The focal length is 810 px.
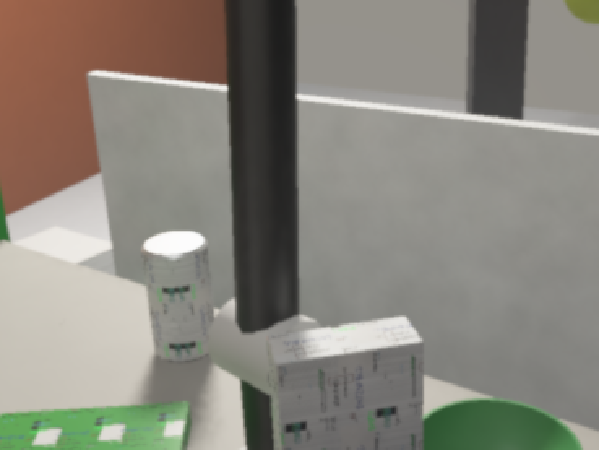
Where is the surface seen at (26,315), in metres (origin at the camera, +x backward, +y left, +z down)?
(-0.964, 0.319, 0.106)

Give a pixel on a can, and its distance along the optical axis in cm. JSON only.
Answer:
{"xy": [179, 294], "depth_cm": 81.2}

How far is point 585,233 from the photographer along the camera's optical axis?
863mm

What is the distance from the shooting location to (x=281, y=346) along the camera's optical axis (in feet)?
1.710

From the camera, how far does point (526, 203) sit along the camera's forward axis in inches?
35.22

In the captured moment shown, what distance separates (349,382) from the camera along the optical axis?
0.517m

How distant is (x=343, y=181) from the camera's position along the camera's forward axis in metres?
1.042

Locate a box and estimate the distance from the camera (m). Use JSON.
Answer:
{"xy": [348, 442], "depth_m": 0.533}

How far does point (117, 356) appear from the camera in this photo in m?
0.863

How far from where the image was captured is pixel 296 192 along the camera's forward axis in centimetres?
54.5

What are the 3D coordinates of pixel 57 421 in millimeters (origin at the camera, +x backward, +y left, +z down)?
(-716, 210, 171)

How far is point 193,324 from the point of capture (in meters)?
0.828
